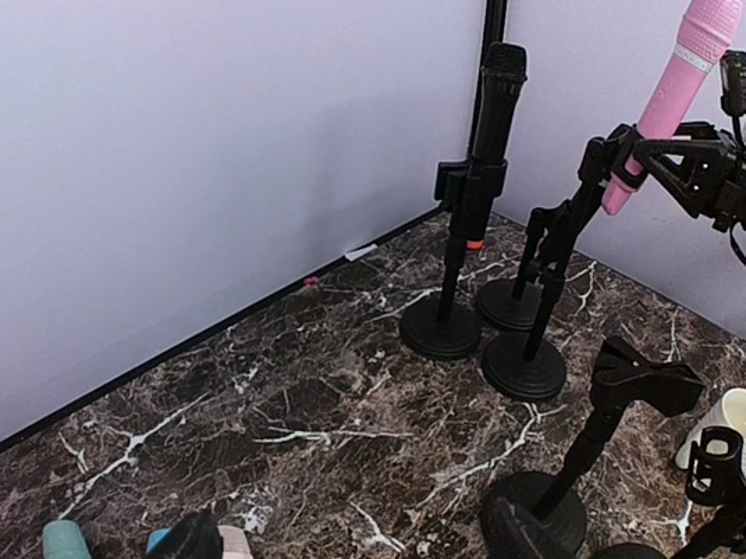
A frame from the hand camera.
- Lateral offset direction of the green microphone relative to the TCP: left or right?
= left
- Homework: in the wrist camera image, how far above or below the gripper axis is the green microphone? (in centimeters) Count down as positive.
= 25.7
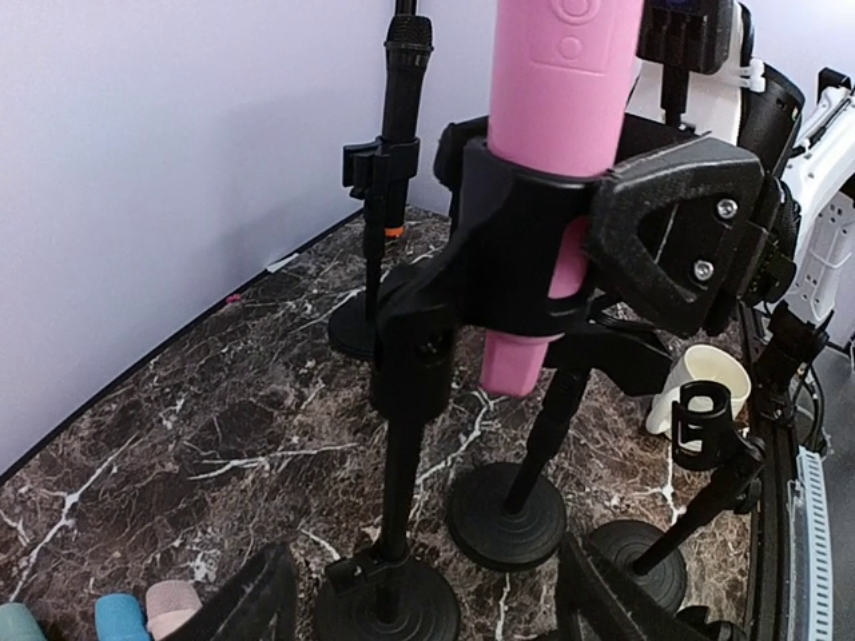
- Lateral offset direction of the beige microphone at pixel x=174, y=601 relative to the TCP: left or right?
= left
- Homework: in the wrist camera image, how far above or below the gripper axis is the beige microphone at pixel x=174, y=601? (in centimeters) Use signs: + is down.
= 19.8
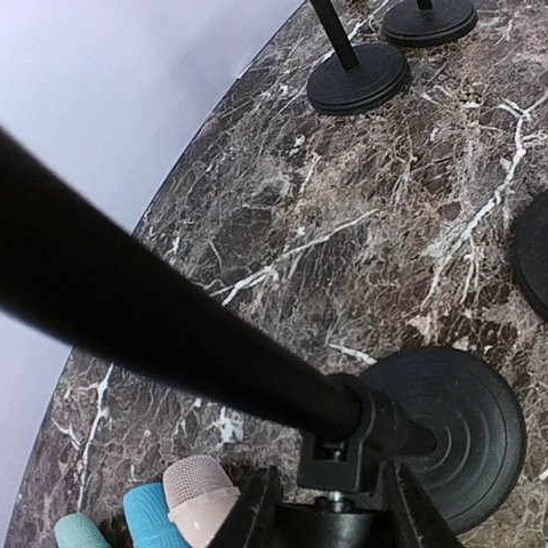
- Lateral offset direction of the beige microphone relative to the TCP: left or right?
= left
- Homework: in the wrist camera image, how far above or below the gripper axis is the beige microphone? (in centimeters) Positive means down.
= 11.0
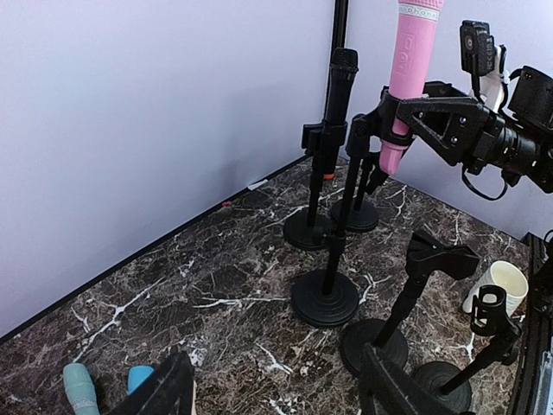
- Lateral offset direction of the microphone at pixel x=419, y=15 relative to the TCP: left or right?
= right
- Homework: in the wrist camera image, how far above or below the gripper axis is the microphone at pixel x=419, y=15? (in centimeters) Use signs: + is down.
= -15.6
